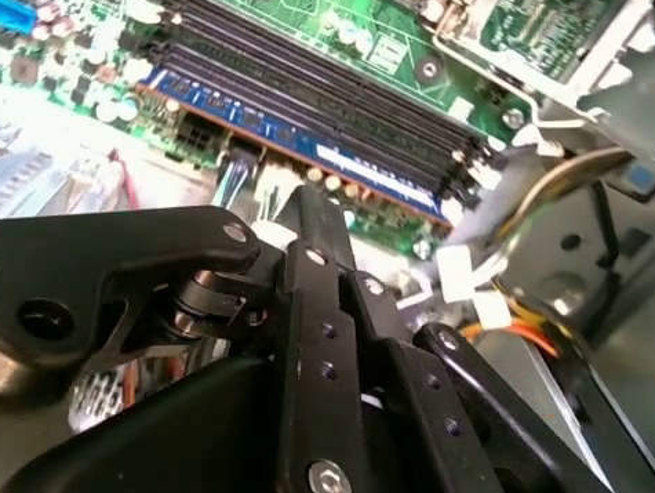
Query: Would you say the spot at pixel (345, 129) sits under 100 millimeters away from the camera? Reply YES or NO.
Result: NO.
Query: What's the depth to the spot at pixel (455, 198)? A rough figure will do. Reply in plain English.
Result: I'd estimate 241 millimeters.
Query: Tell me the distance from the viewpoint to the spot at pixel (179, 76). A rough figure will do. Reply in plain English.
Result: Approximately 212 millimeters.
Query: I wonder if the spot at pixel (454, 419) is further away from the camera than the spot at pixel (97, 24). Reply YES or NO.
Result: NO.
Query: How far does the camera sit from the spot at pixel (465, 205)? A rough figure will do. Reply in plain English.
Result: Looks like 238 millimeters.
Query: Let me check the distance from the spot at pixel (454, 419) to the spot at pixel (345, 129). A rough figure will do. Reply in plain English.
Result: Close to 162 millimeters.
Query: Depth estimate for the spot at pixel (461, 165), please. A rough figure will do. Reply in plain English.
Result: The spot at pixel (461, 165) sits about 239 millimeters away.
